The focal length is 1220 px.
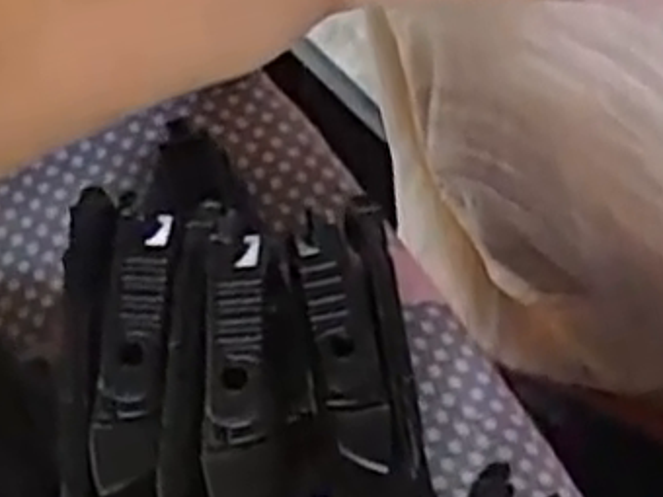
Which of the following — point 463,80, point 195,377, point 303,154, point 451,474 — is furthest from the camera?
point 463,80

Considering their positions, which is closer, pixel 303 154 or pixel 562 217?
pixel 303 154

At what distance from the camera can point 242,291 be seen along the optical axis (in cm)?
25.7

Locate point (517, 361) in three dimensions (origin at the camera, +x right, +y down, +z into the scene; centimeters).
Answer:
(10.6, 6.4, 68.9)

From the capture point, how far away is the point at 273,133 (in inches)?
12.74

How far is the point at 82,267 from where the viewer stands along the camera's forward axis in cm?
26.4

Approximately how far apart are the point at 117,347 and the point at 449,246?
0.38 meters

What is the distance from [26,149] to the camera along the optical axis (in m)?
0.29

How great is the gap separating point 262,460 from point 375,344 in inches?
1.75

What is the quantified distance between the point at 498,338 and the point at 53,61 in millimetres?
429

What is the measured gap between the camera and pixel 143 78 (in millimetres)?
301

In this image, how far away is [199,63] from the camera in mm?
308

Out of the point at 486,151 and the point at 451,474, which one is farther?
the point at 486,151

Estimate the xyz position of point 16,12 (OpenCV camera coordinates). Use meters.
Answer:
(-0.070, -0.052, 0.278)

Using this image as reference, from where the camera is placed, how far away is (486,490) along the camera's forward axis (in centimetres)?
26.2

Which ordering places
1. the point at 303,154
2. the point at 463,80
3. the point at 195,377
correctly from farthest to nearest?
1. the point at 463,80
2. the point at 303,154
3. the point at 195,377

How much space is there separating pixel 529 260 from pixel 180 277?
0.817ft

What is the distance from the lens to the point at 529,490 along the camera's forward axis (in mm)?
278

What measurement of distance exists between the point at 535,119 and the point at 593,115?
20 millimetres

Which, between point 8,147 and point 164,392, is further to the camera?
point 8,147

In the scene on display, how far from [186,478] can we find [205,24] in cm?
11.7

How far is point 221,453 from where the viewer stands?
0.809 ft

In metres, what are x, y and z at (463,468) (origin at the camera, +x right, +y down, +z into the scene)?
(0.031, 0.051, 0.281)
